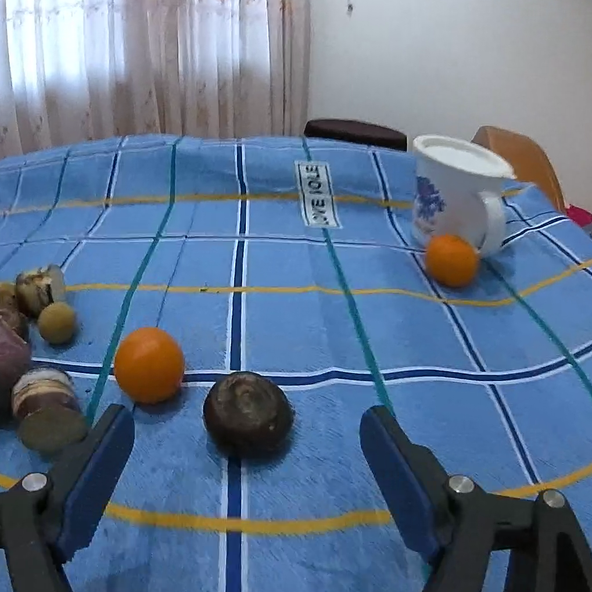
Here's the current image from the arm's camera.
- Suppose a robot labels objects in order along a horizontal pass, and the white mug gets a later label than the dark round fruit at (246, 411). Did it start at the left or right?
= left
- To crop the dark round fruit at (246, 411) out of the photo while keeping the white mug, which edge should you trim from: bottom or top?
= bottom
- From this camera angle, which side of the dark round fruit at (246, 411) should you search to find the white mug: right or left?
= right
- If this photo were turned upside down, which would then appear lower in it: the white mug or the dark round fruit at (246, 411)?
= the white mug
